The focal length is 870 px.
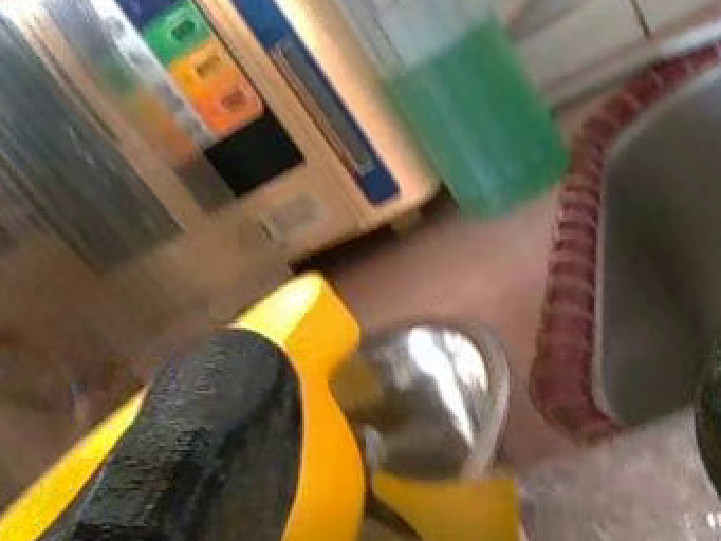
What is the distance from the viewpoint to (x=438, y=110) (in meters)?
0.38

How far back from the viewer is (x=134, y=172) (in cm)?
42.1

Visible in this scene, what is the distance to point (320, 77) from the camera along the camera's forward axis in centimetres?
39.8

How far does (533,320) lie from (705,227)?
0.19m

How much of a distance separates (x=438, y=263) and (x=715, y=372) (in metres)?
0.30

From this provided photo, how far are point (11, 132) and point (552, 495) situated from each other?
1.006ft

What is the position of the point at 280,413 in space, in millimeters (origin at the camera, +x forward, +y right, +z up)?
(91, -8, -15)

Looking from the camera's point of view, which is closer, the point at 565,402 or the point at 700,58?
the point at 565,402

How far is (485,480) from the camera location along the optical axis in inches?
6.14

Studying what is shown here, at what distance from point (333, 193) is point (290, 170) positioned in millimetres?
23

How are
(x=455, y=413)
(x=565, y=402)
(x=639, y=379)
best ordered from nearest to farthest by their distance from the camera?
(x=455, y=413) → (x=565, y=402) → (x=639, y=379)

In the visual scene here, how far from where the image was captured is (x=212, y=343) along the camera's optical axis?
0.10 metres

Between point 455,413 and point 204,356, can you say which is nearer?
point 204,356

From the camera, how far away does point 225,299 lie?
440 mm

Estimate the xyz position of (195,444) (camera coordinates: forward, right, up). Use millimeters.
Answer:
(75, -14, -15)

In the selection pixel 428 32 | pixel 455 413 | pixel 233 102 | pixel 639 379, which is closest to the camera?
pixel 455 413

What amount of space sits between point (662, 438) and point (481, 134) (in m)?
0.23

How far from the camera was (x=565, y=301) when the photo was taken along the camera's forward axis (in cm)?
30.0

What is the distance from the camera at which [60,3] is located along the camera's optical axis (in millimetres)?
402

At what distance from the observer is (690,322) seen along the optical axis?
1.322 ft

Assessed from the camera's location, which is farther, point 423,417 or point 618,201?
point 618,201

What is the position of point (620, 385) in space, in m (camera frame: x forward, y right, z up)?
(0.271, 0.085, -0.038)

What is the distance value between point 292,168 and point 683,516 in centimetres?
30.2
